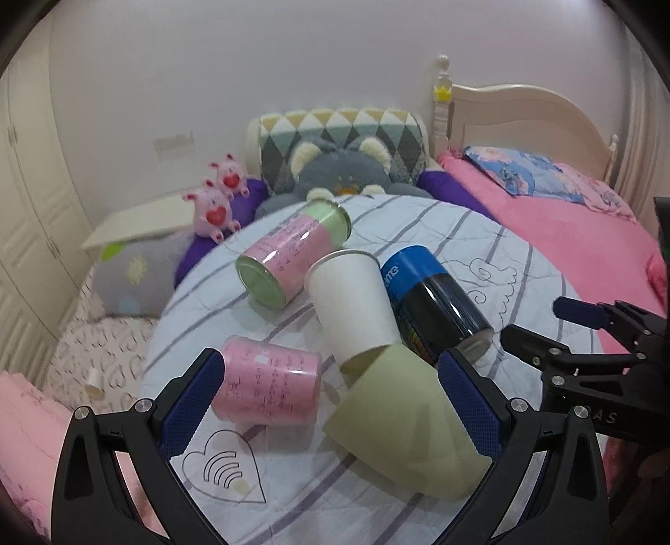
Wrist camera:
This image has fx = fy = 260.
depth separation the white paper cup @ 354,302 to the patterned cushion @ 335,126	70.3 centimetres
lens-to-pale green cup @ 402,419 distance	11.4 centimetres
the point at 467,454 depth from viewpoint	9.9 centimetres
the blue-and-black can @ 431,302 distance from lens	19.0 centimetres
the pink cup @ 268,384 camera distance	14.5 centimetres
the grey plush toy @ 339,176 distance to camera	83.5 centimetres
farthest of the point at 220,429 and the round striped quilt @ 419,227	The round striped quilt @ 419,227
